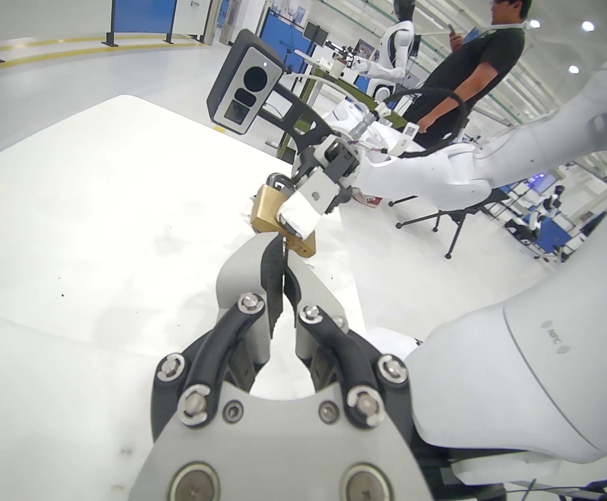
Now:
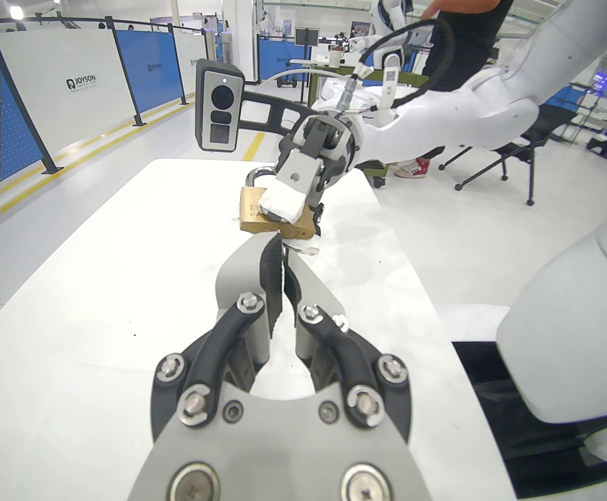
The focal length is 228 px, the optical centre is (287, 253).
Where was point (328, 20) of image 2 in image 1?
[340, 27]
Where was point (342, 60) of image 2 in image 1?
[342, 73]
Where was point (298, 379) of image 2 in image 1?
hidden
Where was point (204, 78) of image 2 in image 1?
[246, 53]
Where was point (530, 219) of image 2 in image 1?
[445, 270]
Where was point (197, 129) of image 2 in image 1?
[214, 97]
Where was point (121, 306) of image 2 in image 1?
[49, 257]
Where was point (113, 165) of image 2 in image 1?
[63, 79]
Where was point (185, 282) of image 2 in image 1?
[134, 248]
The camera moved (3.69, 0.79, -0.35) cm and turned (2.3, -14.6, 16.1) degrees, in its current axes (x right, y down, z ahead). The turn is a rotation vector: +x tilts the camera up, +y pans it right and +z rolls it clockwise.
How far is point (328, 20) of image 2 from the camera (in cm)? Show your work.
Same point in image 1: (340, 27)
Lens distortion: too large to triangulate
Estimated depth ~ 433.8 cm
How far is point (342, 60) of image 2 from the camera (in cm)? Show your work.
Same point in image 1: (342, 73)
Lens distortion: too large to triangulate
Estimated depth ~ 178.5 cm
